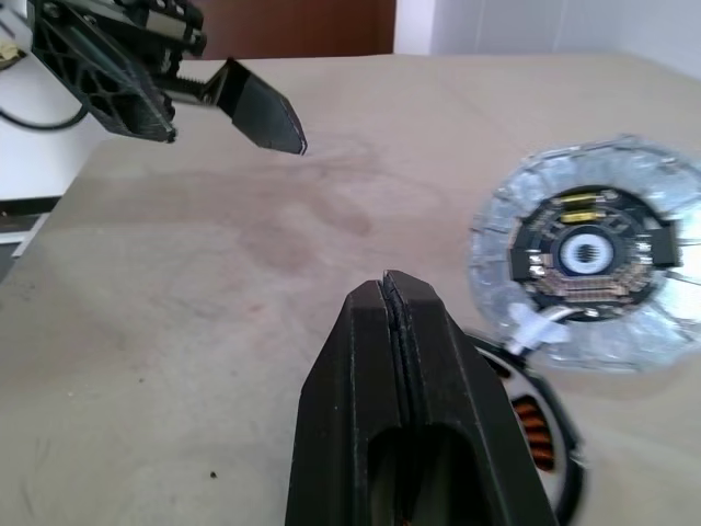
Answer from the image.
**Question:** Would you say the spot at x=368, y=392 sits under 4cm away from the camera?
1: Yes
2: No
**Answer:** 2

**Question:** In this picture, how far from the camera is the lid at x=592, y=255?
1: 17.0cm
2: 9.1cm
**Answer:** 1

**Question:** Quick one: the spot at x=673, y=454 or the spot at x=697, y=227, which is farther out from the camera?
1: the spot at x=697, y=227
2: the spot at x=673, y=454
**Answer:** 2

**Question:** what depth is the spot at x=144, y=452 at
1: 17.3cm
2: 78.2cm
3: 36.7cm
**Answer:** 1

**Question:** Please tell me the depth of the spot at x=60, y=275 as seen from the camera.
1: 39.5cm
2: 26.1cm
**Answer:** 2

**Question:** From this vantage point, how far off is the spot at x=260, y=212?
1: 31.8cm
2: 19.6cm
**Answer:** 1

